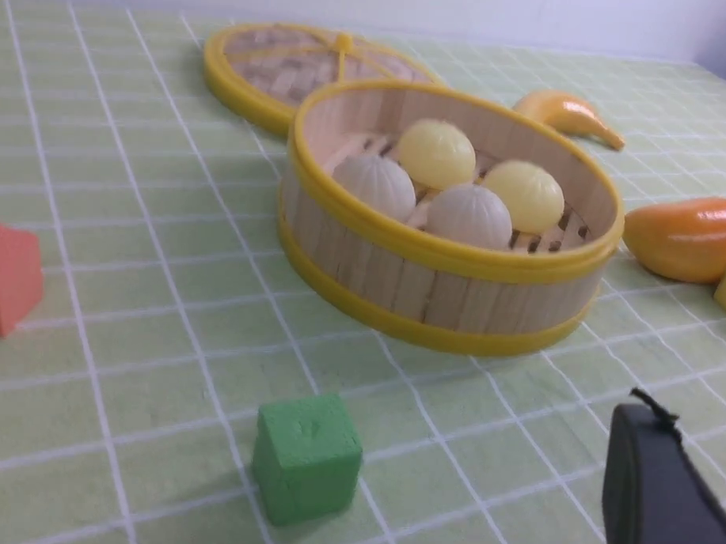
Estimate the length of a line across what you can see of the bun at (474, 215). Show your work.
Physical span: about 5.0 cm
Edge pixels: (428, 204), (511, 224)
Span in the image = sqrt((511 - 428)^2 + (224 - 204)^2) = 85 px
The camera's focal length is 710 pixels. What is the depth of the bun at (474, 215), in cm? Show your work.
Depth = focal length * physical span / span in the image = 710 * 5.0 / 85 = 41.8 cm
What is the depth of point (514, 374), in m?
0.401
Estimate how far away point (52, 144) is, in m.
0.455
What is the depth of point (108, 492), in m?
0.282
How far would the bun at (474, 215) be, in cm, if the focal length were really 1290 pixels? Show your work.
Depth = focal length * physical span / span in the image = 1290 * 5.0 / 85 = 75.9 cm
